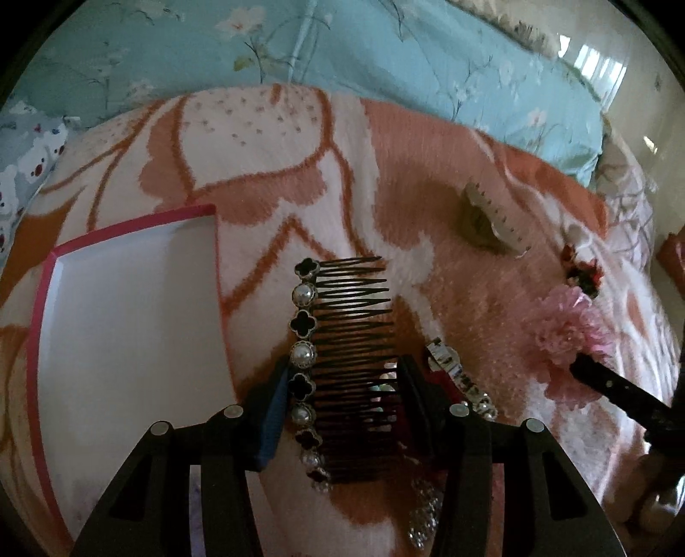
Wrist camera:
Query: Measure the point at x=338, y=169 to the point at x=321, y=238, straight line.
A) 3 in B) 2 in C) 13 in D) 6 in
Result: A
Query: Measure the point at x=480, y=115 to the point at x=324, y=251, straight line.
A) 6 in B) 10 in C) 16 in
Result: C
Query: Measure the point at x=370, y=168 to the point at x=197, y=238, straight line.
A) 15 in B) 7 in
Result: B
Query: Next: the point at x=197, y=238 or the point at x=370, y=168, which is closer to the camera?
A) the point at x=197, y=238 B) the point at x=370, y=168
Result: A
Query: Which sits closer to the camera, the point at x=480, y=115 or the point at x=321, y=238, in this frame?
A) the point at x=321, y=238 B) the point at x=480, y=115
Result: A
